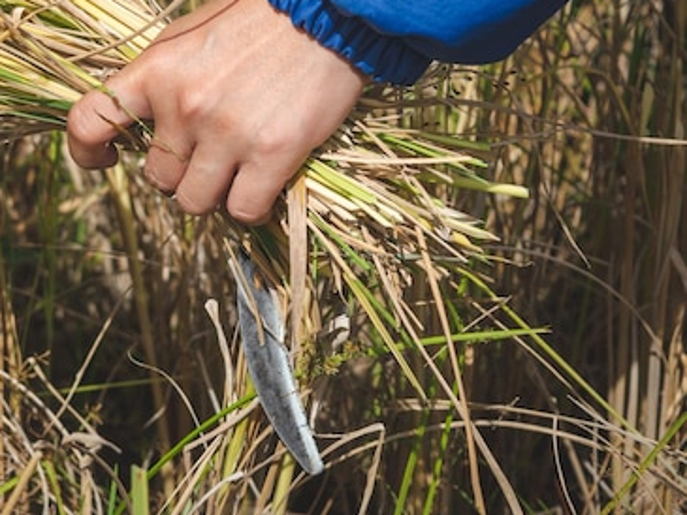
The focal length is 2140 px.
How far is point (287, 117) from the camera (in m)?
0.839
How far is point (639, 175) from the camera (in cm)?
110.5
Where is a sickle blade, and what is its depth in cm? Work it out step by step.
Position in the image: (273, 365)
Edges: (238, 254), (307, 472)
Apparent span = √((307 − 238)² + (472 − 254)²) = 229 px
Real span ≈ 9.6 cm
Distance = focal length × real span ÷ apparent span = 2140 × 9.6 ÷ 229 = 89.7 cm
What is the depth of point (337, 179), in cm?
87.3
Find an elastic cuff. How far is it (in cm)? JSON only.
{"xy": [334, 21], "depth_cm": 82.6}
